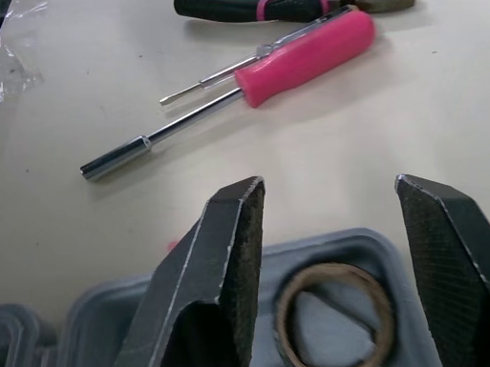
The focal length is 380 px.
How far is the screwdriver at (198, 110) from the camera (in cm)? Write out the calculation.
True size ≈ 16.9 cm
Edges: (81, 172), (372, 19)
Size in the image = sqrt((372 - 81)^2 + (172 - 19)^2) = 329 px
Distance from the camera = focal length * true size / size in the image = 380 * 16.9 / 329 = 19.5 cm
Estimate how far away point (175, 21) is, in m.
0.256
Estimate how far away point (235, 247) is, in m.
0.068
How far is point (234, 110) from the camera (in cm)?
20.4
